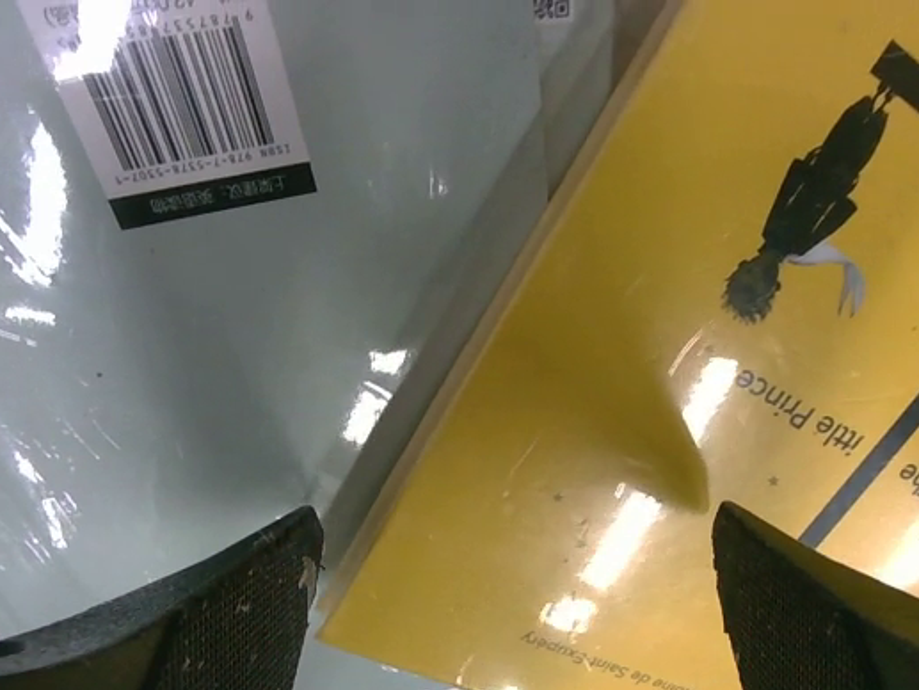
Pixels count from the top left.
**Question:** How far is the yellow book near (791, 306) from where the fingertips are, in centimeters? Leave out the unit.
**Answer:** 7.1

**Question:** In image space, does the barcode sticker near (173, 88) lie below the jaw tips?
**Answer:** no

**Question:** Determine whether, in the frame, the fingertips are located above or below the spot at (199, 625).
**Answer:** above

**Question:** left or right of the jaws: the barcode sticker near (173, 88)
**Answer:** left

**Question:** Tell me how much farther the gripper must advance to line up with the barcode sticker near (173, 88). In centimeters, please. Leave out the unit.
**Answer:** 2.9

